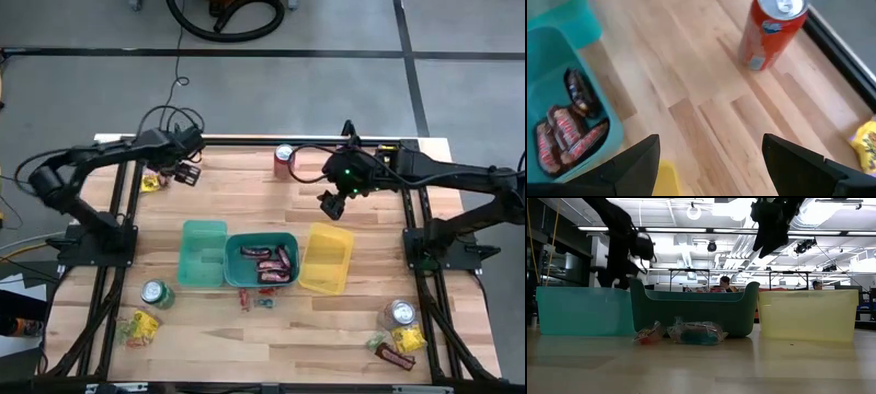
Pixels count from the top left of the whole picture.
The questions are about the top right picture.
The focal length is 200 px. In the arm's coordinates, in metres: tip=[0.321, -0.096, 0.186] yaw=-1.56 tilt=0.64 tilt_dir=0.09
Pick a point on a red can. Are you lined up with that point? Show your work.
Red can: at (771, 30)
Going straight down, the gripper lands at: (710, 156)
Offset right in the image ≈ 0.071 m
Offset up in the image ≈ 0.137 m
Image right, in the arm's axes = (cos(yaw), sin(yaw)) = (cos(-1.56), sin(-1.56)) = (0.011, -1.000)
Image up, in the arm's axes = (-sin(yaw), cos(yaw)) = (1.000, 0.011)
Move = offset right · image right + offset up · image up = 0.071 · (0.011, -1.000) + 0.137 · (1.000, 0.011) = (0.138, -0.069) m
New position = tip + move = (0.321, -0.096) + (0.138, -0.069) = (0.459, -0.165) m
Distance to move = √(0.138² + (-0.069)²) = 0.154 m
Lined up (within 0.02 m)? 0.154 ≥ 0.02, so no
